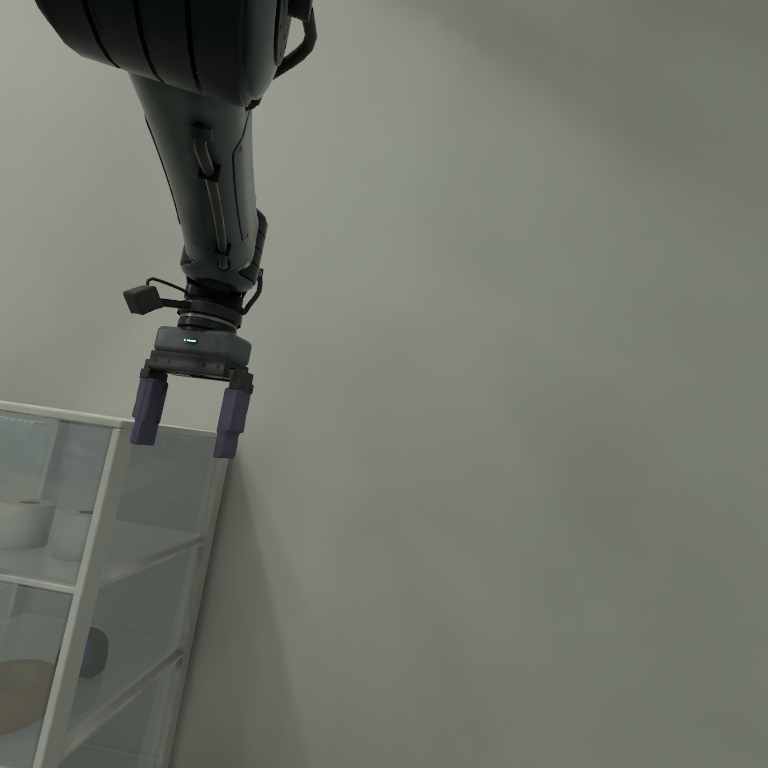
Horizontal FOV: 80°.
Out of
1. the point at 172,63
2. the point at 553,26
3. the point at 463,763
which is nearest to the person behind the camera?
the point at 172,63

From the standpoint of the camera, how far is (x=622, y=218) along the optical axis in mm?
1030

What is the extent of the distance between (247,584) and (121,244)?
33.36 inches

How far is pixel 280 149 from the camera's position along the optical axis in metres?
1.11

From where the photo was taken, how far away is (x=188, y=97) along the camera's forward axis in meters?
0.22

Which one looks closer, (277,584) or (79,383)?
(277,584)

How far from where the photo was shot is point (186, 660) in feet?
3.02

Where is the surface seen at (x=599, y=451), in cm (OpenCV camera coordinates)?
(45.1, 14.1, 95.2)

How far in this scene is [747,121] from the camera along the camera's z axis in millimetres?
1048

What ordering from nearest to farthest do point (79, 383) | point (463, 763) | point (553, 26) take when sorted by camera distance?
point (463, 763) < point (79, 383) < point (553, 26)

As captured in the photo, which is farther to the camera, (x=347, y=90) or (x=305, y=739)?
(x=347, y=90)

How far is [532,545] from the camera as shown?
930 mm

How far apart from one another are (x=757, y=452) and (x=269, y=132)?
1.31m

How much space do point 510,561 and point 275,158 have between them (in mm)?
1069

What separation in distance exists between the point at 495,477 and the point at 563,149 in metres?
0.78

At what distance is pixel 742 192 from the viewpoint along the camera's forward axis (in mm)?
1022

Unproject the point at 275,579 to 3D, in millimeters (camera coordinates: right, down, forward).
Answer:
(-227, 410, 952)

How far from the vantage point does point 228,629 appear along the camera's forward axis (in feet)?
3.09

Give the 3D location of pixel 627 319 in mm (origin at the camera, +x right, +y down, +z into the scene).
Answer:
(532, -141, 993)

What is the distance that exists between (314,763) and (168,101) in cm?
110.8

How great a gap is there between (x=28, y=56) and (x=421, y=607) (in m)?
1.69

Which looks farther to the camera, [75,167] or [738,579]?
[75,167]

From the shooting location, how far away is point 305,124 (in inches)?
44.10
